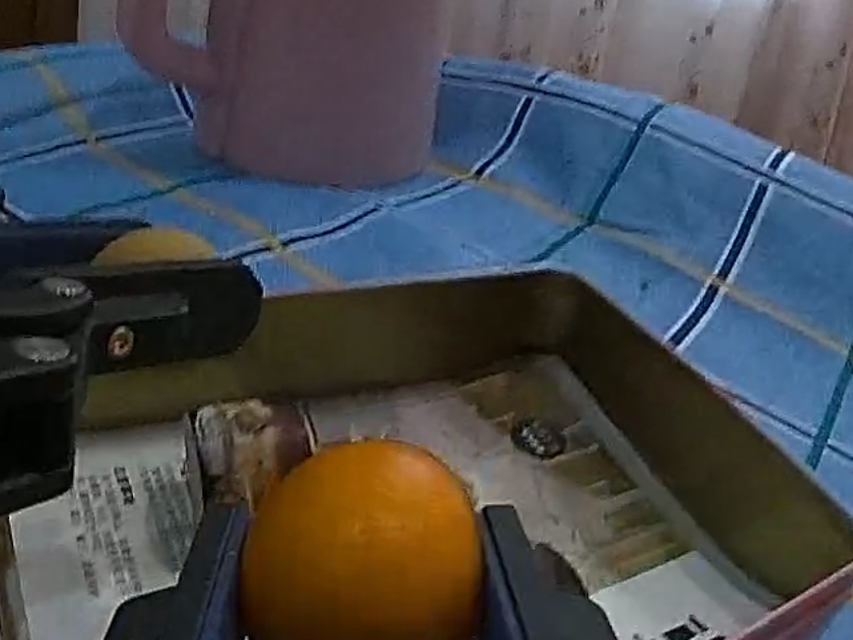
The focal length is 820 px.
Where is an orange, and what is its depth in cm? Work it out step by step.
Position in the image: (361, 563)
Edges: (240, 574), (482, 574)
Size in the image = 482 - 240 = 242 px
Real size ~ 3.2 cm
Distance from the camera = focal length * real size / size in the image = 820 * 3.2 / 242 = 10.8 cm
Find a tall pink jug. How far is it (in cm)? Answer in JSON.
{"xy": [310, 76], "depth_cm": 40.4}
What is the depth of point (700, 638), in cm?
19.2
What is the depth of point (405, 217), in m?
0.402
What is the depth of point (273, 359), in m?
0.248
